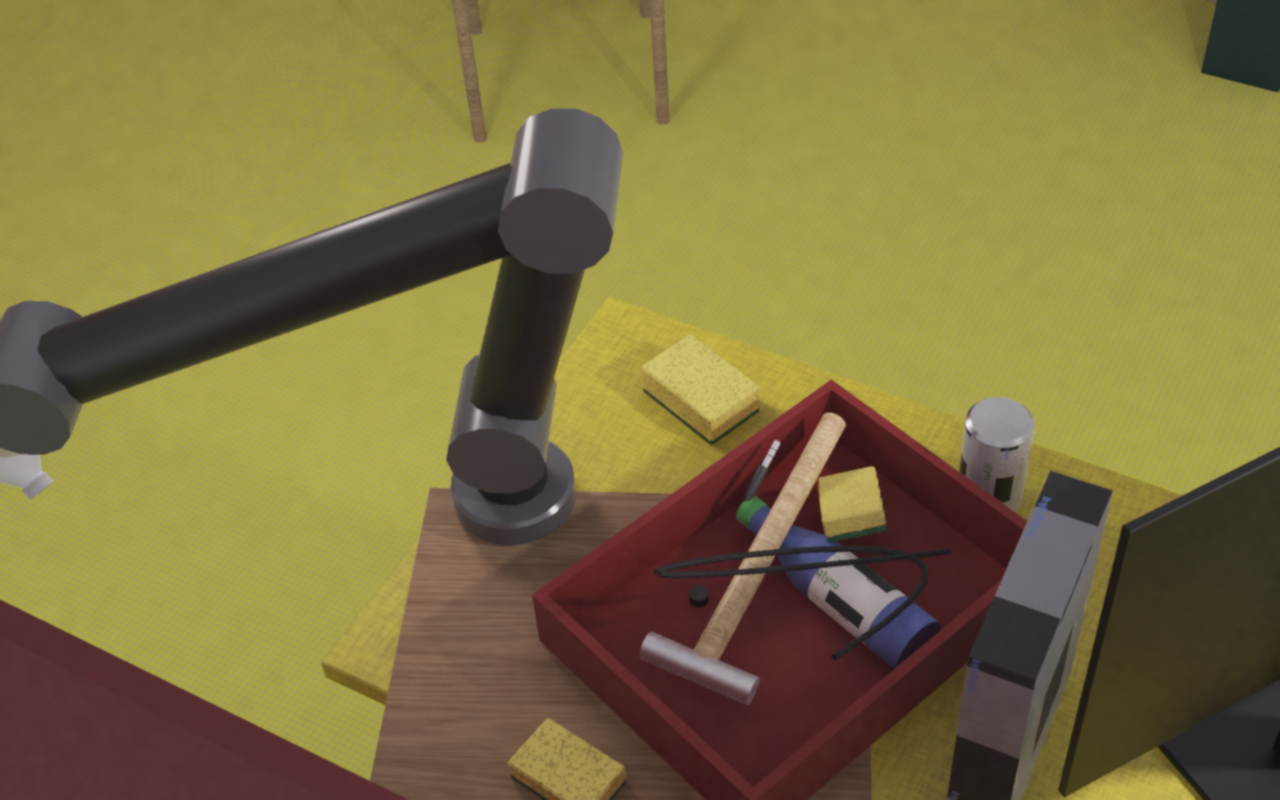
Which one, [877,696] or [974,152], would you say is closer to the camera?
[877,696]

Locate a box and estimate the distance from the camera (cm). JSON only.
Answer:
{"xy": [1028, 643], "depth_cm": 132.4}

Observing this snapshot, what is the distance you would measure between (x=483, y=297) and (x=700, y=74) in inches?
30.87

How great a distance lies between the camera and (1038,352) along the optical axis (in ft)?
10.074

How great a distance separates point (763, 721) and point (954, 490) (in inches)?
11.95

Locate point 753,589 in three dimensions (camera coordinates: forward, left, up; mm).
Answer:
(1634, -107, -179)

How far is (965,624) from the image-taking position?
157.5cm

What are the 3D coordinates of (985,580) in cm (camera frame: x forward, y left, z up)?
(169.4, -33.9, -17.7)

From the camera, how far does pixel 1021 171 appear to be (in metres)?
3.406

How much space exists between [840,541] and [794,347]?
4.583 feet

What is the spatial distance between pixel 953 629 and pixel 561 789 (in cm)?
38.2

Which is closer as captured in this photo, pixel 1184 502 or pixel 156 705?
pixel 156 705

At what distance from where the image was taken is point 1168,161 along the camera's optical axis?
11.163 ft

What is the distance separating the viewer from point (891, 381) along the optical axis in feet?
9.980

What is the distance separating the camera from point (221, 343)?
1.531 m

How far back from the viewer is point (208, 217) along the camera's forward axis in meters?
3.443

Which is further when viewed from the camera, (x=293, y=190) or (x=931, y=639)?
(x=293, y=190)

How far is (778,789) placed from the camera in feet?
4.871
